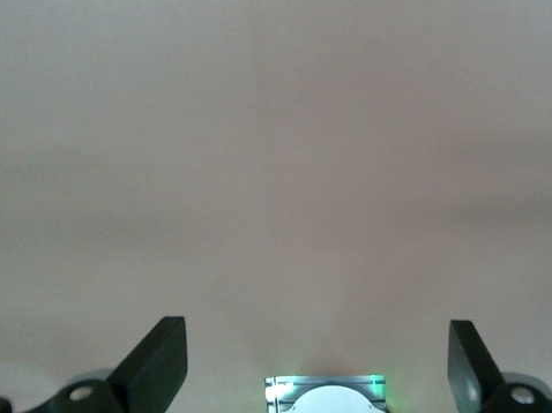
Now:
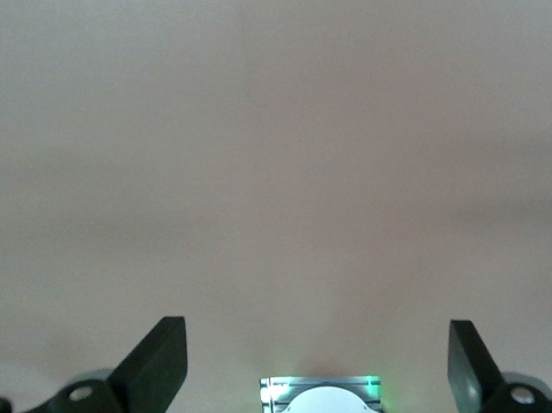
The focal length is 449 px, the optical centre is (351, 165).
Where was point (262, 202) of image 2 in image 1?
[269, 201]
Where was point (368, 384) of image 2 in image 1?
[373, 383]
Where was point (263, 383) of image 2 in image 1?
[268, 382]
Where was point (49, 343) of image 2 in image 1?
[52, 341]
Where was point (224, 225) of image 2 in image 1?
[231, 224]
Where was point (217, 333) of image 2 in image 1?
[222, 333]
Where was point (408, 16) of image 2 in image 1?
[418, 16]
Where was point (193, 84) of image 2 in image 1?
[201, 83]
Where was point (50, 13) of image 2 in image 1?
[58, 9]
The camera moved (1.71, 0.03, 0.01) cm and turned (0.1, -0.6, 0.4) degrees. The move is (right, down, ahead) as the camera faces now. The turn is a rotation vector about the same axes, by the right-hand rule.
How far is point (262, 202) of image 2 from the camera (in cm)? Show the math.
Match in image 1: (269, 201)
Lens distortion: small
Corrected for the turn = (269, 201) rotated by (-0.1, 0.6, -0.4) degrees = (274, 202)
Shift in x = 274 - 262 = 12 px
Pixels from centre = 274 - 351 = -77 px
Depth = (focal length * move right - pixels from centre * move ahead) / shift = (449 * 1.71 - (-77) * 0.01) / 12 = (767.79 - (-0.77)) / 12 = 768.56 / 12 = 64.0 cm
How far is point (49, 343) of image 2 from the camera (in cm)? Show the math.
Match in image 1: (52, 341)
Lens distortion: small
Corrected for the turn = (52, 341) rotated by (-0.1, 0.6, -0.4) degrees = (60, 343)
Shift in x = 60 - 49 = 11 px
Pixels from centre = 60 - 351 = -291 px
Depth = (focal length * move right - pixels from centre * move ahead) / shift = (449 * 1.71 - (-291) * 0.01) / 11 = (767.79 - (-2.91)) / 11 = 770.7 / 11 = 70.1 cm
